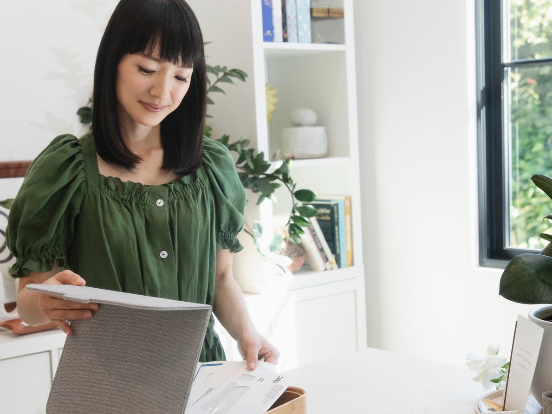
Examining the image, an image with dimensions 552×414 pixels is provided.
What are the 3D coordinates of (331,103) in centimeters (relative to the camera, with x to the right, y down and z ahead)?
(21, -39, 294)

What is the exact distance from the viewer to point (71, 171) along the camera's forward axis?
147 cm

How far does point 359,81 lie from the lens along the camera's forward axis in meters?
3.16

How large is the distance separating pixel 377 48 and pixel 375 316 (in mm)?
1090

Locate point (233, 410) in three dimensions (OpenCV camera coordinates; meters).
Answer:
(-0.06, 0.31, 1.19)

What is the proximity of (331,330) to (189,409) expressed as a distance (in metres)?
1.72

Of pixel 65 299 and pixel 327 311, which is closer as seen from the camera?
pixel 65 299

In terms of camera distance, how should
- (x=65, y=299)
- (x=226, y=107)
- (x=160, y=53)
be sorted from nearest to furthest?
(x=65, y=299)
(x=160, y=53)
(x=226, y=107)

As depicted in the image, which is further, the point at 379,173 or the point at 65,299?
the point at 379,173

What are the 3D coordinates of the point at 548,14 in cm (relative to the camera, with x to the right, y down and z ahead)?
(95, -67, 268)

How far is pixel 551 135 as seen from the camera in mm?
2720

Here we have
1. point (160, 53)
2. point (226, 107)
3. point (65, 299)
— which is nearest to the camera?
point (65, 299)

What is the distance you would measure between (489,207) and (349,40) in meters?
0.81

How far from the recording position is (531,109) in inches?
109

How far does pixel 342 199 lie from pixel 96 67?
148 cm

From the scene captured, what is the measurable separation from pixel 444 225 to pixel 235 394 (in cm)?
182

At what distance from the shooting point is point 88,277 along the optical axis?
1.52 metres

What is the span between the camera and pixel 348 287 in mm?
2893

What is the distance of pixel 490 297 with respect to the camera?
2.77 meters

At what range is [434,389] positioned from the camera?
4.66 feet

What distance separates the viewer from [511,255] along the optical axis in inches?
111

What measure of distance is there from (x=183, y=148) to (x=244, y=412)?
602mm
